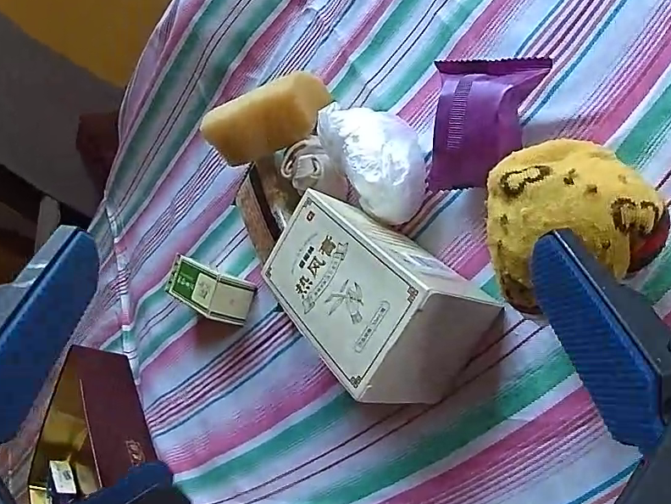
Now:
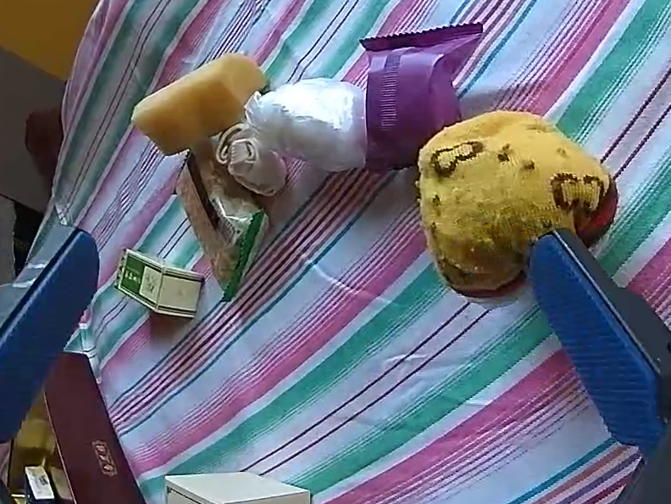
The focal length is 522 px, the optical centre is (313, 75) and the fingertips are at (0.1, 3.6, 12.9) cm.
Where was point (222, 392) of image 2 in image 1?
[267, 399]
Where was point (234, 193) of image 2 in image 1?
[296, 206]
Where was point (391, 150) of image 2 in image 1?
[454, 172]
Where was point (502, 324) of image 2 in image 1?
[552, 342]
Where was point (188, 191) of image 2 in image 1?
[249, 202]
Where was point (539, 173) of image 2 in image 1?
[601, 197]
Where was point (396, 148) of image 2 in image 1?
[458, 170]
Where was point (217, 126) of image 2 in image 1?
[283, 140]
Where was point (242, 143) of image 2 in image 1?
[308, 159]
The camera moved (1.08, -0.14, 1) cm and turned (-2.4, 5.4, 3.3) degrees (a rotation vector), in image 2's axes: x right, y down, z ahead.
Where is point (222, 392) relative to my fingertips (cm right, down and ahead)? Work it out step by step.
In image 1: (267, 399)
Lens distortion: too large to triangulate
Depth ≈ 26.4 cm
Right of the camera ≈ -5.4 cm
Down from the camera ≈ 18.7 cm
From the fingertips = (right, down, depth) − fingertips = (-5.4, 18.7, 26.4) − (0.1, 3.6, 12.9) = (-5.5, 15.1, 13.5) cm
Is that point where the fingertips would close? no
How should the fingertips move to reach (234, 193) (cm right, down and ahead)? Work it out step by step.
In image 1: (296, 206)
Lens distortion: too large to triangulate
Depth ≈ 29.7 cm
Right of the camera = (x − centre x) × depth ÷ focal length = (234 − 313) × 29.7 ÷ 522 = -4.5 cm
Down from the camera = (y − centre y) × depth ÷ focal length = (193 − 75) × 29.7 ÷ 522 = 6.7 cm
From the fingertips = (right, down, depth) − fingertips = (-4.5, 6.7, 29.7) − (0.1, 3.6, 12.9) = (-4.6, 3.1, 16.8) cm
Is that point where the fingertips would close? no
